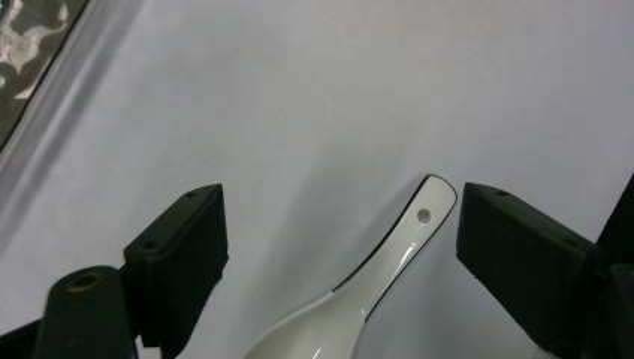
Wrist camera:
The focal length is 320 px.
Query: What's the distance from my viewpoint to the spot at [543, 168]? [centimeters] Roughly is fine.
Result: 14
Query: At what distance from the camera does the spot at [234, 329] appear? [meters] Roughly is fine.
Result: 0.15
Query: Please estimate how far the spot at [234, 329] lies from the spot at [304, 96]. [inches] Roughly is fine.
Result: 4
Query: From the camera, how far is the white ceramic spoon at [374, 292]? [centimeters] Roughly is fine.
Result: 14
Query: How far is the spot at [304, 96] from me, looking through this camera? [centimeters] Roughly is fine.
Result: 15
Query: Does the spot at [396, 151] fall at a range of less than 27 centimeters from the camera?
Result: yes
